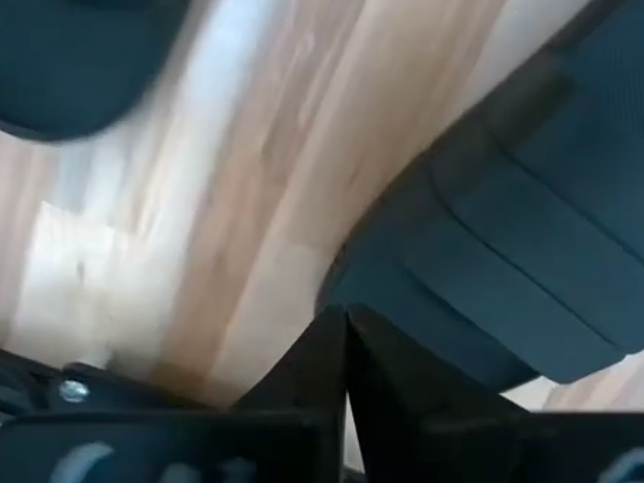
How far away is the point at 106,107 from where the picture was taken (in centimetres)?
14.2

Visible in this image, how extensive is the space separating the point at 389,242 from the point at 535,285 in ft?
0.148

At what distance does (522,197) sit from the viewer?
128mm

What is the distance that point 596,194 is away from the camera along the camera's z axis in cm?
12.5

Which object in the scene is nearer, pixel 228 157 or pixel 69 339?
pixel 228 157

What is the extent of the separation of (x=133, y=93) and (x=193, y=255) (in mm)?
67

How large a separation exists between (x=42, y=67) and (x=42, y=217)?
64mm

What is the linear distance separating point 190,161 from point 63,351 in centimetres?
10.4

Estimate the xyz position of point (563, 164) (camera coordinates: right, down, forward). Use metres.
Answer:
(0.064, -0.021, 0.125)

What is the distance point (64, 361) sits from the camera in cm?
20.0

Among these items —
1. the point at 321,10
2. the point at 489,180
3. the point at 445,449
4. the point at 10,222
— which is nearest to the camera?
the point at 445,449

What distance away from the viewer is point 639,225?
0.413ft

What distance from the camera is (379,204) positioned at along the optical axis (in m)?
0.181

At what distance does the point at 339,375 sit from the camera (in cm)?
6.8

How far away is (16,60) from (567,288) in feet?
0.589

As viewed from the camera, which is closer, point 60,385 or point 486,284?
point 486,284

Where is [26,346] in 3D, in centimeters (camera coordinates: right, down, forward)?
(-13.0, 4.6, 19.6)

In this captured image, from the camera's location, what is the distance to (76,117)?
0.464 ft

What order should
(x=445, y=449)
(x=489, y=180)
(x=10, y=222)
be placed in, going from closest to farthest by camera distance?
(x=445, y=449) < (x=489, y=180) < (x=10, y=222)

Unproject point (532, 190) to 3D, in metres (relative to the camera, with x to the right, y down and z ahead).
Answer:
(0.057, -0.014, 0.127)

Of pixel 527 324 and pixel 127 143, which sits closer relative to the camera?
pixel 527 324

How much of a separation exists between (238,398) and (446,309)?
107 mm

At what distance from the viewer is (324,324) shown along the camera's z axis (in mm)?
89
